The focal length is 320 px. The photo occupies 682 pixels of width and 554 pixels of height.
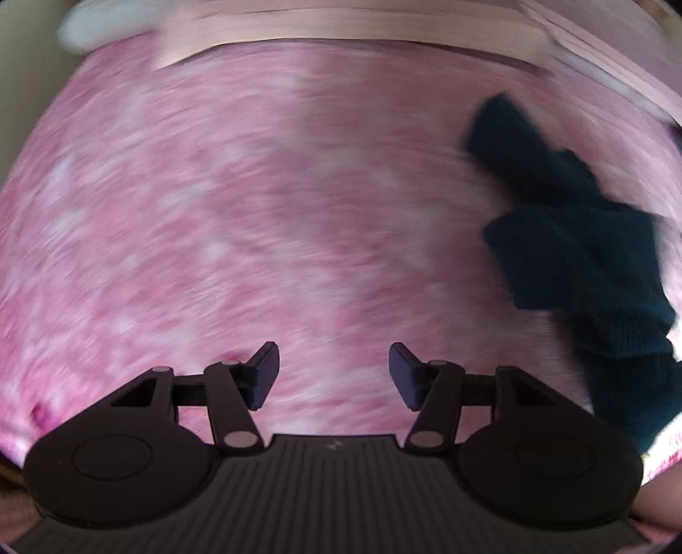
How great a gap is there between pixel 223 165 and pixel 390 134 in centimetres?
21.0

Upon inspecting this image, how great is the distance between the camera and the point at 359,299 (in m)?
0.301

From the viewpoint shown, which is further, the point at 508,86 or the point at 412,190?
the point at 508,86

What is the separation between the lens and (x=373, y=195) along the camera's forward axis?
1.123ft

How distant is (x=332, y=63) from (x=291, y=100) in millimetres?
108

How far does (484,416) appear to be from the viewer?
25.8 cm

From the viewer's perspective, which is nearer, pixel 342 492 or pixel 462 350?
pixel 342 492

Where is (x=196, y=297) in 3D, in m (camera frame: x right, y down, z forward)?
(-0.136, 0.021, 0.295)

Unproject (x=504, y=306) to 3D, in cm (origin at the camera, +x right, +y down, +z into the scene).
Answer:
(17.9, 3.1, 30.1)

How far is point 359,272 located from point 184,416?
0.713 ft

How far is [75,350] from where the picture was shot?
263mm

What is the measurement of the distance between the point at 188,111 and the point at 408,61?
0.351m

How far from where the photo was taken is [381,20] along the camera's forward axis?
1.258 feet

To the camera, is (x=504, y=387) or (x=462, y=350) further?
(x=462, y=350)

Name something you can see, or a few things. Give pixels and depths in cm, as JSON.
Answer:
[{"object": "pink blanket", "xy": [255, 212], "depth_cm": 33.0}]

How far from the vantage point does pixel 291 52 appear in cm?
42.7

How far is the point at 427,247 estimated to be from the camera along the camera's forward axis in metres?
0.322

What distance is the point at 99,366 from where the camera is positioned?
26.1cm
